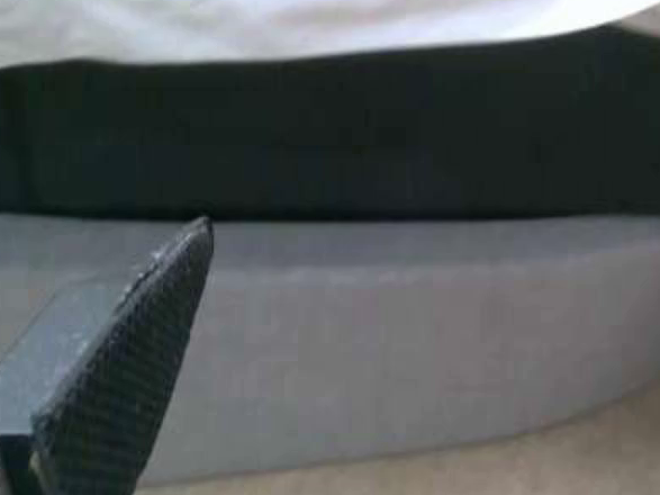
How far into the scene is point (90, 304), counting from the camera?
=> Roughly 9.5 cm.
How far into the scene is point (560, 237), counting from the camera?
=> Roughly 45.7 cm.
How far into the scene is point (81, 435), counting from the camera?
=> Roughly 8.3 cm.
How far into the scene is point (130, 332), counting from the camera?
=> Roughly 9.4 cm.
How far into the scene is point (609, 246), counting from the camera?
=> Roughly 46.5 cm.
